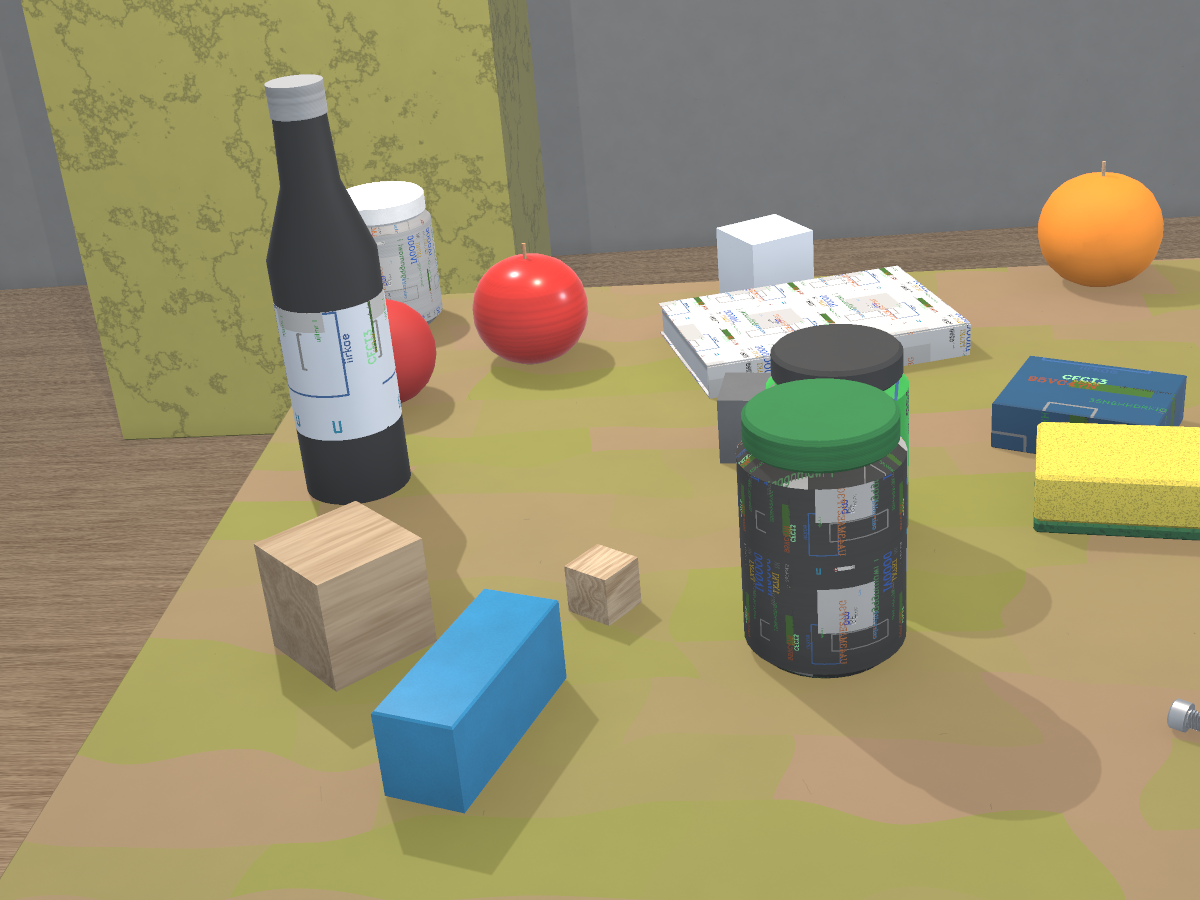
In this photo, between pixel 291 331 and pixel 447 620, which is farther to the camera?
pixel 291 331

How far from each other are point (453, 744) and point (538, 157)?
108.81 inches

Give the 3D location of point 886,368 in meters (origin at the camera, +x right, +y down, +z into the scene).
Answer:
(0.135, -0.039, 0.745)

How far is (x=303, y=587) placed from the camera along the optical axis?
27.72 inches

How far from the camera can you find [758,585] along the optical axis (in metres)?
0.686

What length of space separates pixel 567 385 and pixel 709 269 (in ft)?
9.308

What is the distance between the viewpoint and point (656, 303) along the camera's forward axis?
1.132m

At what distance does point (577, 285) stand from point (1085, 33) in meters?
3.031

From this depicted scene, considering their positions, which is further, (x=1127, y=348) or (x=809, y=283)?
(x=809, y=283)

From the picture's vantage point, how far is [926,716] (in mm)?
664

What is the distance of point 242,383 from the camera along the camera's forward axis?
3.088 m

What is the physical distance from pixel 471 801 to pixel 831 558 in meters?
0.179

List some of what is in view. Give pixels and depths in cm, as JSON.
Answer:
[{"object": "bottle", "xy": [331, 311], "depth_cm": 83.4}, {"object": "book", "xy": [788, 307], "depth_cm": 104.4}]

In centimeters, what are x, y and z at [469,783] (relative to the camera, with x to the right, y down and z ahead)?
(-5.2, 13.3, 63.0)

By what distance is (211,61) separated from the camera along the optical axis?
2811 millimetres

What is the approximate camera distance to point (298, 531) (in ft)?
2.424

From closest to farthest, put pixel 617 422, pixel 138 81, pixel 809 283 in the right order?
pixel 617 422 < pixel 809 283 < pixel 138 81

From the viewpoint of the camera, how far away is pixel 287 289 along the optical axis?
2.734 ft
